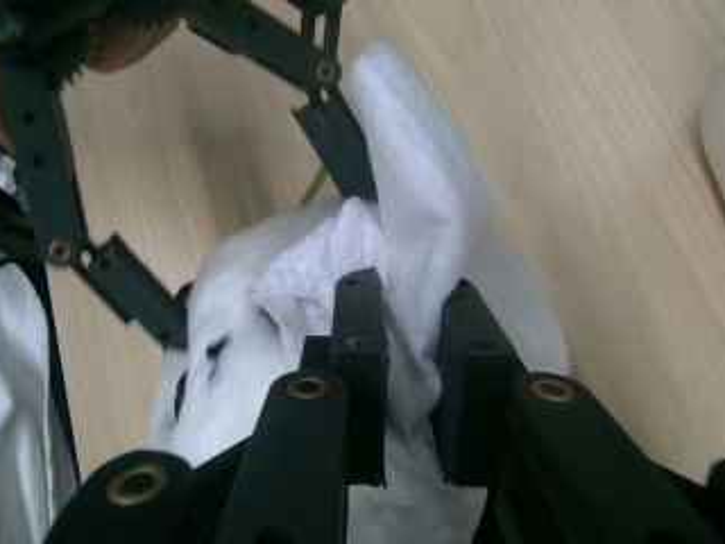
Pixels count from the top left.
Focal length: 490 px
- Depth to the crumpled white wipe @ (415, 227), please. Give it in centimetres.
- about 9.4 centimetres
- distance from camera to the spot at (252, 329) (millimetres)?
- about 107 millimetres
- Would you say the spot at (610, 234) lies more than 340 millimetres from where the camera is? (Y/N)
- N
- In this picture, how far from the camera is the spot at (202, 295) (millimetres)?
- about 136 millimetres
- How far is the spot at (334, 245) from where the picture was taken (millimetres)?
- about 110 millimetres
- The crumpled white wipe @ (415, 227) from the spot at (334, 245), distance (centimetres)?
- about 2.3 centimetres
